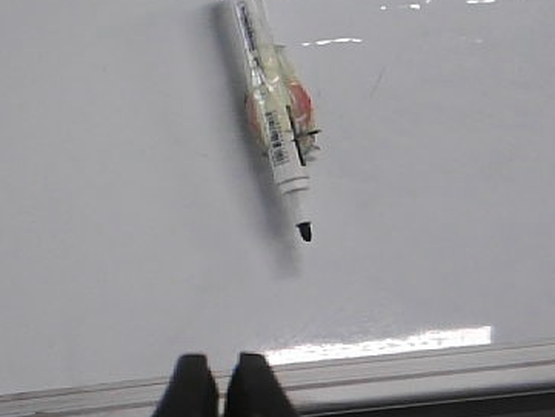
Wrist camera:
The camera sees the point at x=131, y=408 at a depth of 30.7 cm.
The camera sees the point at x=163, y=5 at a depth of 35.6 cm.
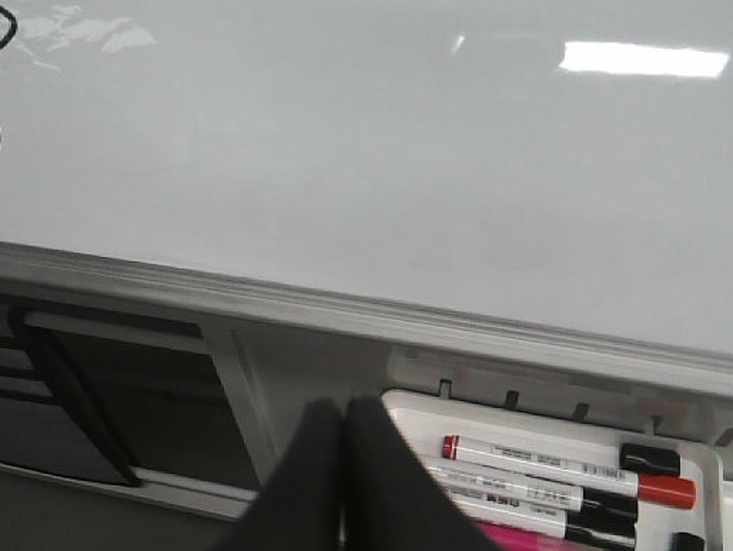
The camera sees the point at x=19, y=29 at a depth of 31.1 cm.
The camera sees the point at x=147, y=281 at a depth of 33.4 cm.
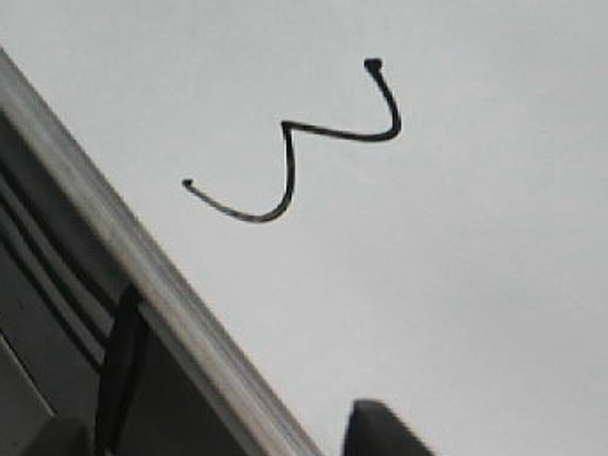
The camera sees the point at x=303, y=216 at a depth of 32.5 cm.
The camera sees the point at x=520, y=419 at a depth of 28.7 cm.
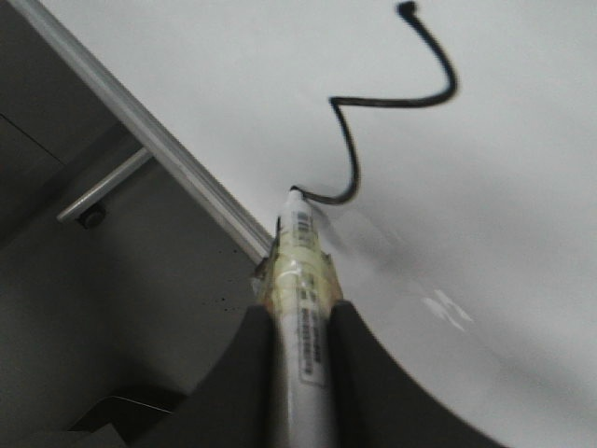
The camera sees the point at x=111, y=365 at a depth of 102.0 cm.
The camera sees the point at x=97, y=234 at a depth of 113.8 cm.
